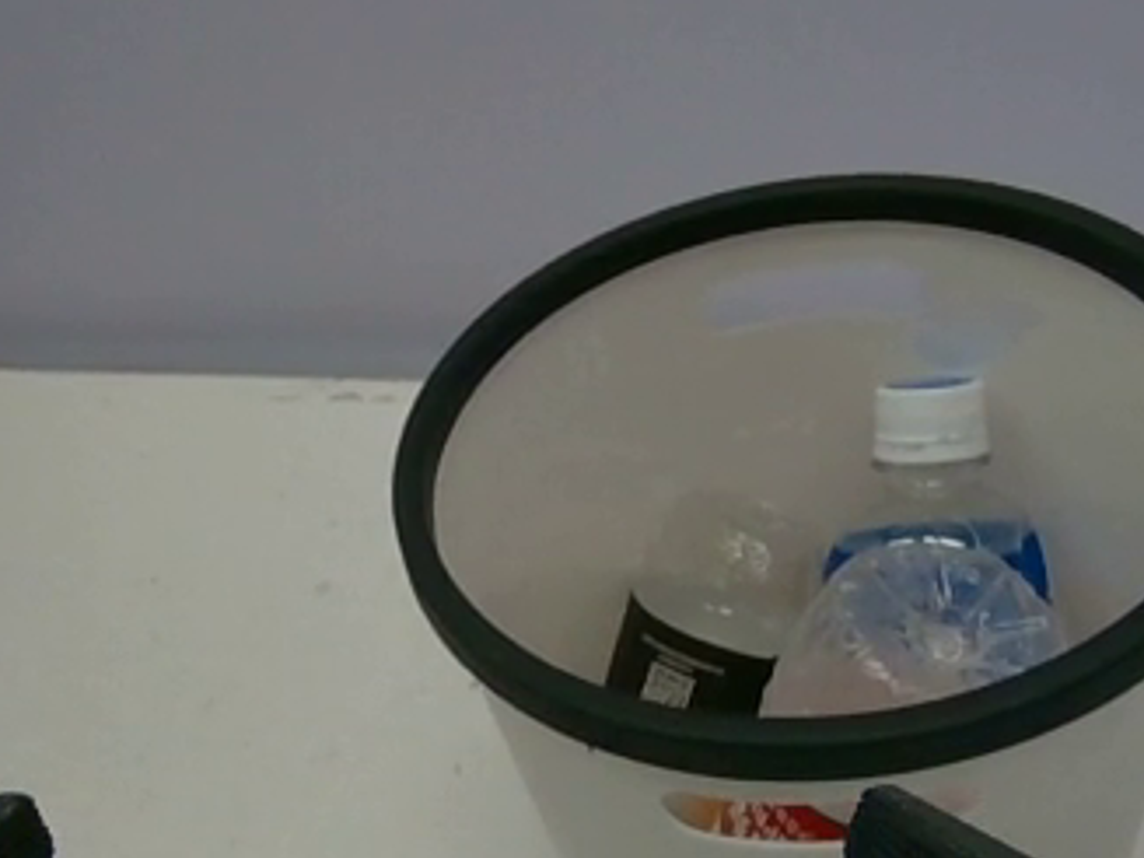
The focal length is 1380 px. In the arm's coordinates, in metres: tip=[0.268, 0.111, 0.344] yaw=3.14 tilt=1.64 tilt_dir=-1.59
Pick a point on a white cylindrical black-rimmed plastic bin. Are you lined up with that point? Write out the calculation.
White cylindrical black-rimmed plastic bin: pixel (704, 348)
Where the gripper would land if it went straight down: below the picture
Offset right in the picture ≈ 0.044 m
Offset up in the picture ≈ 0.248 m
Picture right, in the arm's axes = (cos(yaw), sin(yaw)) = (cos(3.14), sin(3.14)) = (-1.000, 0.002)
Picture up, in the arm's axes = (-sin(yaw), cos(yaw)) = (-0.002, -1.000)
Move = offset right × picture right + offset up × picture up = 0.044 × (-1.000, 0.002) + 0.248 × (-0.002, -1.000) = (-0.044, -0.248) m
New position = tip + move = (0.268, 0.111) + (-0.044, -0.248) = (0.224, -0.137) m
Length of the move = √((-0.044)² + (-0.248)²) = 0.252 m
Lined up (within 0.02 m)? 0.252 ≥ 0.02, so no
